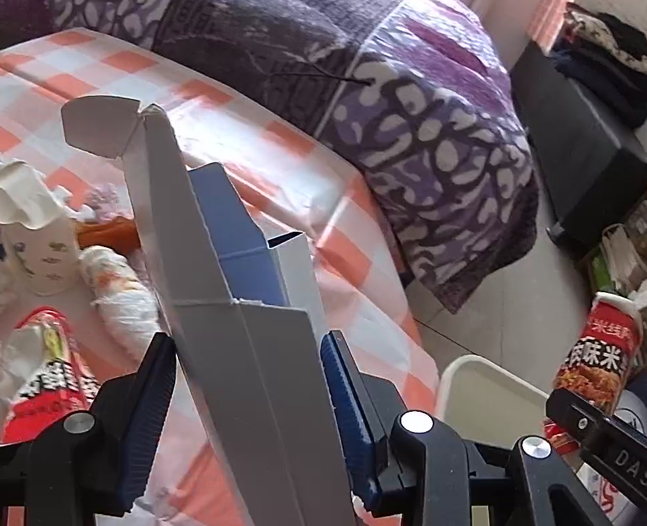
[request] Is the purple bed at pixel (257, 20) more distant from the camera than 90 cm?
[reply] Nope
[request] Is the spot at (17, 222) more distant from the camera than 30 cm?
[reply] Nope
[request] Is the white cup at pixel (35, 235) more distant from the camera than 10 cm?
[reply] Yep
[request] Is the red wrapper at pixel (49, 376) more distant from the camera than 7 cm?
[reply] Yep
[request] Is the bin at pixel (478, 389) more distant from the camera than 80 cm?
[reply] Nope
[request] Is the spot at (198, 311) more distant from the camera than 20 cm?
[reply] Nope
[request] Which has the larger distance to the camera, the spot at (64, 397) or the spot at (542, 353)? Reply in plain English.
[reply] The spot at (542, 353) is further.
[request] Please determine how far apart the purple bed at pixel (257, 20) and the red wrapper at pixel (49, 376) are. Reply in plain English.
[reply] About 47.1 cm.
